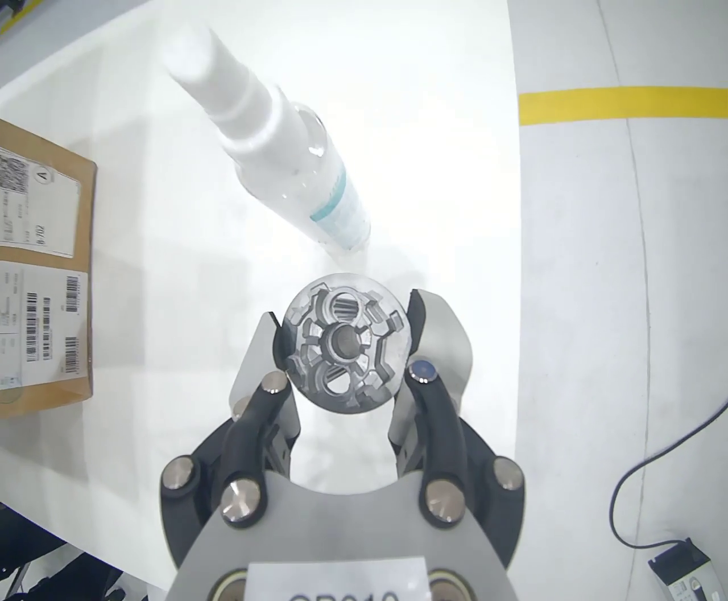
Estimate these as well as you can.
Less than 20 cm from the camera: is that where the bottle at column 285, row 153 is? Yes
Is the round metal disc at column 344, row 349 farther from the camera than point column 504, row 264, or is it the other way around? point column 504, row 264
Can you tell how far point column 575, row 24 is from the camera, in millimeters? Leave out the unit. 721
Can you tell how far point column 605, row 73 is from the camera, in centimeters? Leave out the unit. 69
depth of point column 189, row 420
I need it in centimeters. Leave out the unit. 22
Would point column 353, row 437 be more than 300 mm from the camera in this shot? No
